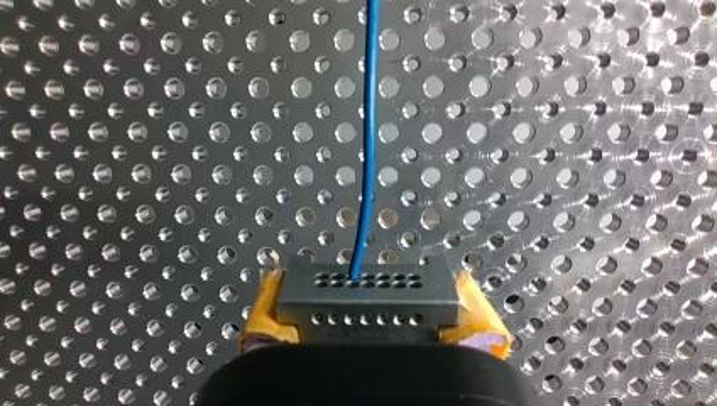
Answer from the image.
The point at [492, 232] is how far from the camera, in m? 0.238 m
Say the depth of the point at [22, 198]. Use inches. 10.1 in
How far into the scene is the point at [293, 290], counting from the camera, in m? 0.119 m
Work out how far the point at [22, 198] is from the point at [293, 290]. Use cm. 20.9 cm
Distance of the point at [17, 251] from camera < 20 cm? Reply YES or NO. NO
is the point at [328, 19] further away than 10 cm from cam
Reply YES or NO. YES
